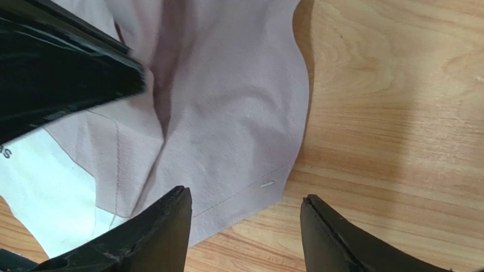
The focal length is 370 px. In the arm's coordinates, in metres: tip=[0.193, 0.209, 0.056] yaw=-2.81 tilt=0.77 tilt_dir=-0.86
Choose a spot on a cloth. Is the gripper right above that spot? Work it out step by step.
Cloth: at (206, 135)
Where the gripper would land: (275, 178)
Error right in the picture ~ -0.039 m
Error up in the picture ~ 0.022 m
Picture right, in the arm's axes = (cos(yaw), sin(yaw)) = (cos(-2.81), sin(-2.81)) = (-0.946, -0.326)
Picture up, in the arm's axes = (-sin(yaw), cos(yaw)) = (0.326, -0.946)
Move = error right * picture right + error up * picture up = -0.039 * (-0.946, -0.326) + 0.022 * (0.326, -0.946) = (0.044, -0.008) m
Target = tip + move = (0.193, 0.209) + (0.044, -0.008) = (0.237, 0.201) m
Distance to move = sqrt(0.044**2 + (-0.008)**2) = 0.045 m
Lined up (within 0.02 m)? 0.045 >= 0.02, so no
